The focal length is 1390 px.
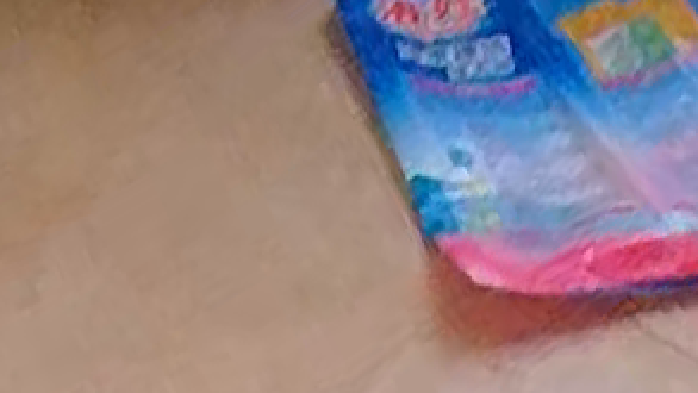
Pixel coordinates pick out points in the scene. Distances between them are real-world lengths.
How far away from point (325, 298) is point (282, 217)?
7.7 cm

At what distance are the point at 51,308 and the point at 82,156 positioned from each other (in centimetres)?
22.0

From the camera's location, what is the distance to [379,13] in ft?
3.45

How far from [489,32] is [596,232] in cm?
24.3

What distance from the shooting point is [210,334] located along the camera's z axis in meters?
0.84

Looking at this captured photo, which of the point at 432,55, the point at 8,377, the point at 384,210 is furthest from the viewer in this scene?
the point at 432,55

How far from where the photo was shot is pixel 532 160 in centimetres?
94.3

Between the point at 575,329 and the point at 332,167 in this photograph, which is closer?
the point at 575,329

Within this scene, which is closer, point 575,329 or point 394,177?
point 575,329

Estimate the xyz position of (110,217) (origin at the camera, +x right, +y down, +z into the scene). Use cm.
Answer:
(-15.5, 1.4, 90.1)

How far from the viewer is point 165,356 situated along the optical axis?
0.83 metres

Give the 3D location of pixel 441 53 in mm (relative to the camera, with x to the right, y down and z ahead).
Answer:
(69, -106, 1035)

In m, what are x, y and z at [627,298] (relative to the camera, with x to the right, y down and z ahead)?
(0.167, 0.061, 0.859)

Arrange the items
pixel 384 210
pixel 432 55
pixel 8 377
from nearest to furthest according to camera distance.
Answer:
pixel 8 377 → pixel 384 210 → pixel 432 55

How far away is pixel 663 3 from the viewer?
109.1 centimetres

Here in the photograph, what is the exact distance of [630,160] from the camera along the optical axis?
0.95 meters

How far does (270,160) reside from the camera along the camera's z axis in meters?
0.97

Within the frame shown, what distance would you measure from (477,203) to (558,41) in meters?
0.22

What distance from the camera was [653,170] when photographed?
94.5 cm

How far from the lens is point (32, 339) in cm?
83.1

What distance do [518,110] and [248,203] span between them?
21.1 cm

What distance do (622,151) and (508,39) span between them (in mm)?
151

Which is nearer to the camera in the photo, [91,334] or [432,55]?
[91,334]
